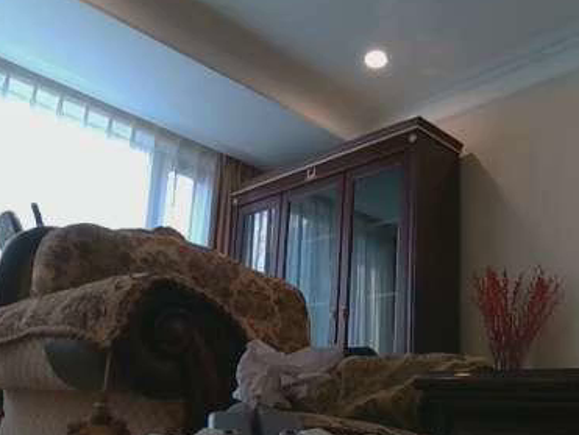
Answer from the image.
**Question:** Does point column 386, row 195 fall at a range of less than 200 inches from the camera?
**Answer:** yep

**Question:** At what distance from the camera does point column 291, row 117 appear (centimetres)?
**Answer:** 388.7 centimetres

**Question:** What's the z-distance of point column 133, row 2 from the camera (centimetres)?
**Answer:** 311.6 centimetres

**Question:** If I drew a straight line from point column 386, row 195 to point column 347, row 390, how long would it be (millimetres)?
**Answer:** 1793 millimetres

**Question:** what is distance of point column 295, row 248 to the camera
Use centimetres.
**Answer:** 381.9 centimetres

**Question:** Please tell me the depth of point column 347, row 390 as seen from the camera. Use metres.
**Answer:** 1.734 metres

